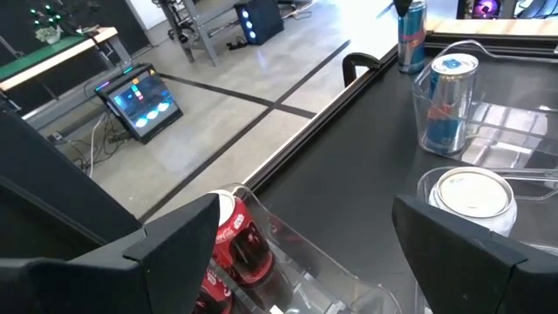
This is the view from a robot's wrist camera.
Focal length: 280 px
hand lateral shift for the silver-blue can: right: 15.6 centimetres
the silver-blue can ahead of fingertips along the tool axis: 12.4 centimetres
